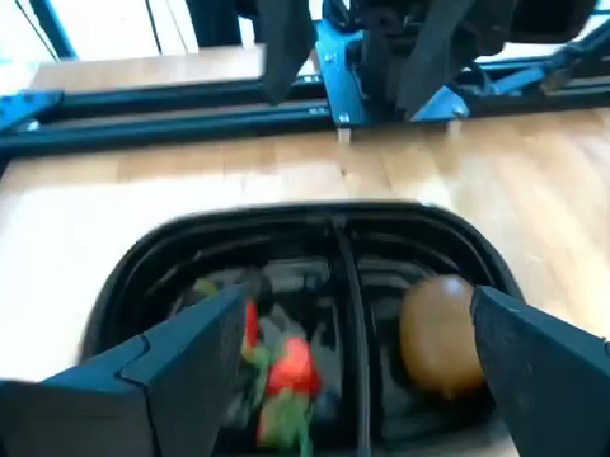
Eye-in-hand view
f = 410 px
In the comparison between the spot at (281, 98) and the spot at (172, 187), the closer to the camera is the spot at (281, 98).
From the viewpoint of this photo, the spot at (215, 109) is 409 mm away.
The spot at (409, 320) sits 232 mm from the camera.
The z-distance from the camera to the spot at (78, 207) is 348 mm.
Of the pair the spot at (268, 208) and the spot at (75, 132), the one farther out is the spot at (75, 132).
